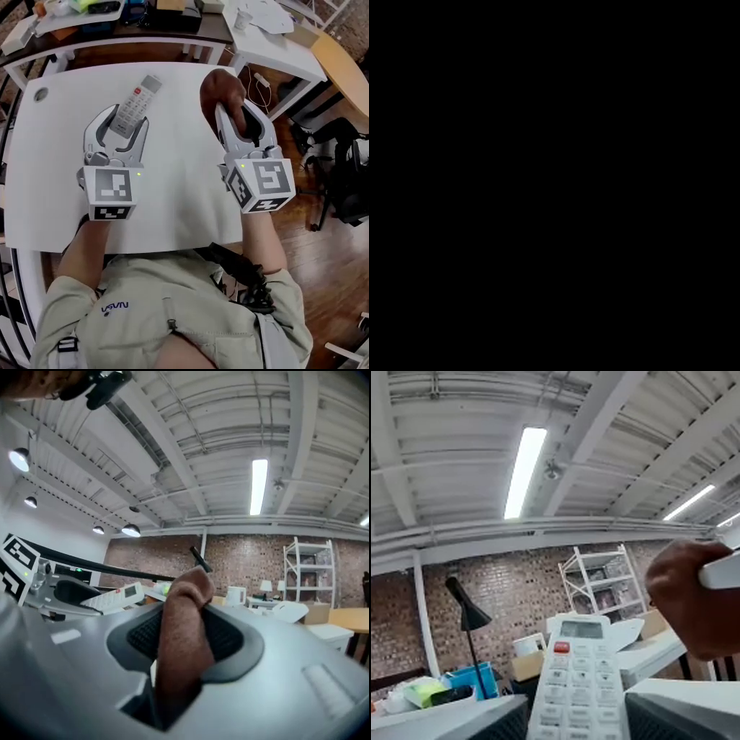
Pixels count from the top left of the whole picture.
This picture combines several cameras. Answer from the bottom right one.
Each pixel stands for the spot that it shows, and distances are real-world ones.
how far away is the spot at pixel 519,526 from the spot at pixel 689,464
Around 10.3 ft.
Is the spot at pixel 535,597 more than 20 ft from where the picture was taken? (yes/no)
No.
Judging by depth only, is the spot at pixel 629,660 nearer to the viewer than the spot at pixel 668,440? (yes/no)
Yes.
Between the spot at pixel 629,660 and the spot at pixel 404,660, what's the distance?
Around 9.0 ft.
please estimate depth for the spot at pixel 526,617
Around 9.0 ft.
What distance is the spot at pixel 689,464 from the camera at?
Around 10.1 ft.
